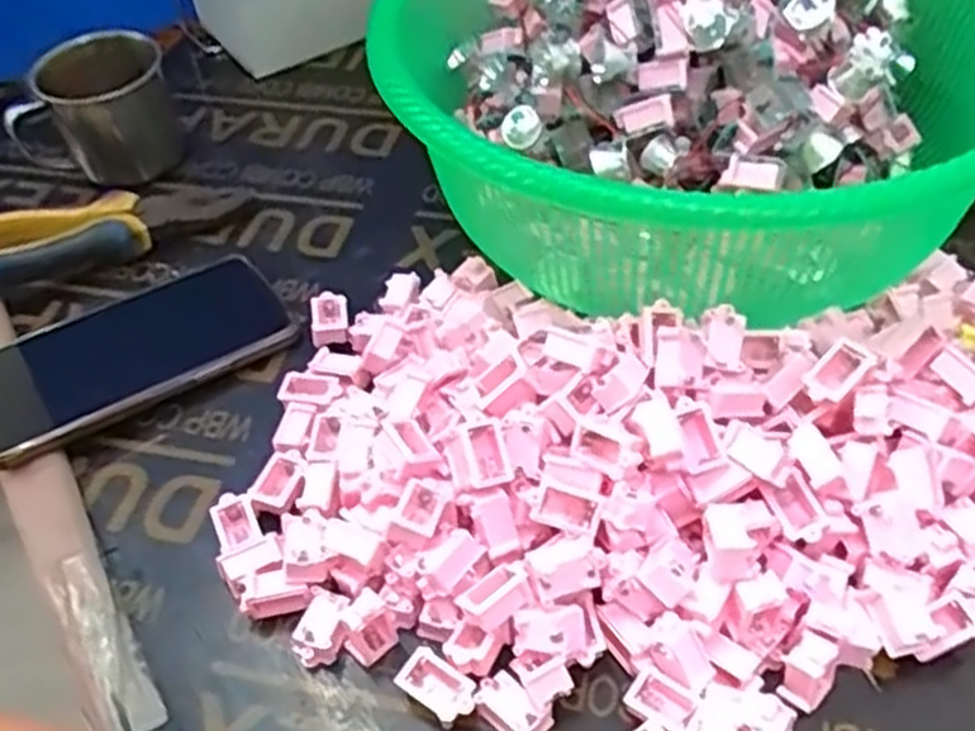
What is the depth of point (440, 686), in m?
0.35
